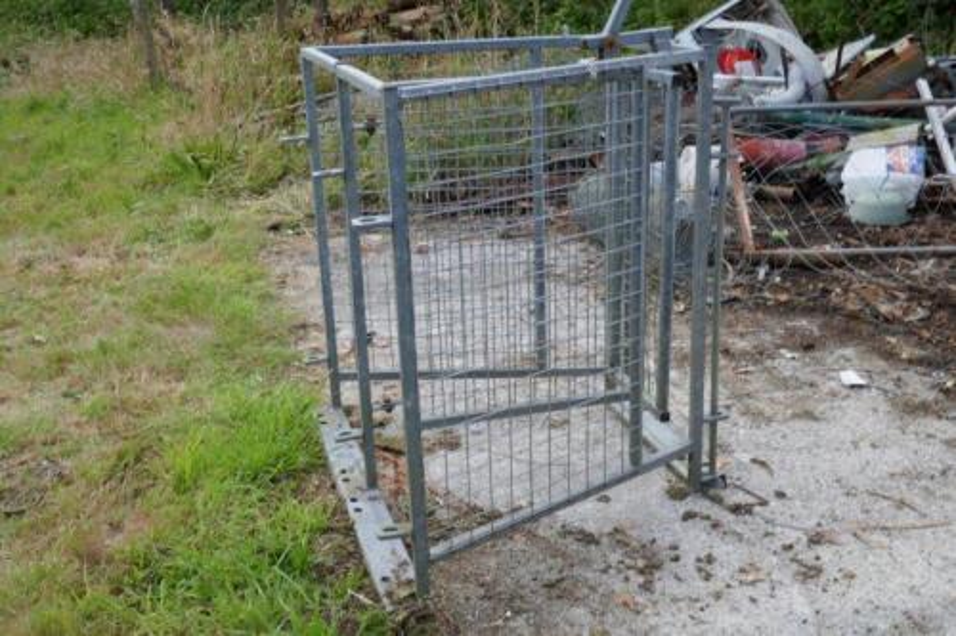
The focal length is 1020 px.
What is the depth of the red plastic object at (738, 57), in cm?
732.6
